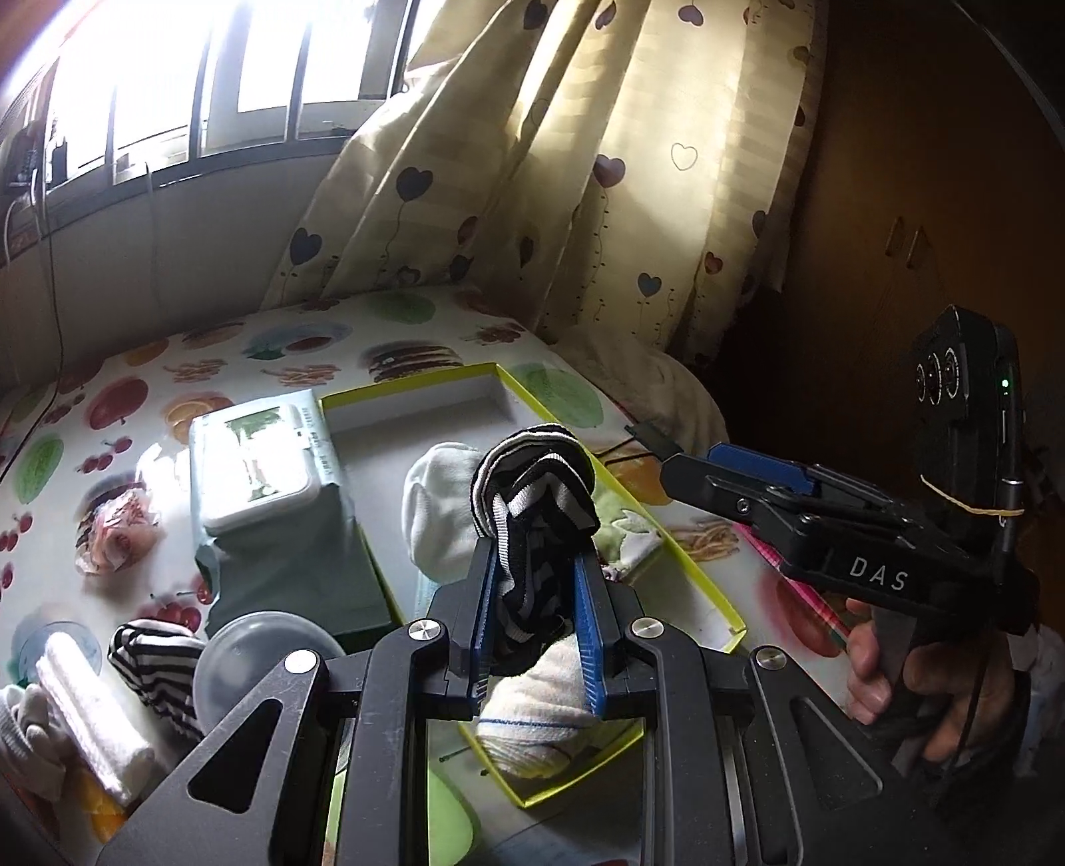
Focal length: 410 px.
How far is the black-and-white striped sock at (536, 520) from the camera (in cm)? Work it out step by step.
Real span: about 6.3 cm
Endpoints: (524, 429), (553, 641)
Span in pixels = sqrt((553 - 524)^2 + (641 - 429)^2) = 214 px
Depth = focal length * real span / span in pixels = 410 * 6.3 / 214 = 12.1 cm
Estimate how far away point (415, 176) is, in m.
0.389
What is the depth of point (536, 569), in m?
0.107
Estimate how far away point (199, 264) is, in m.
0.372
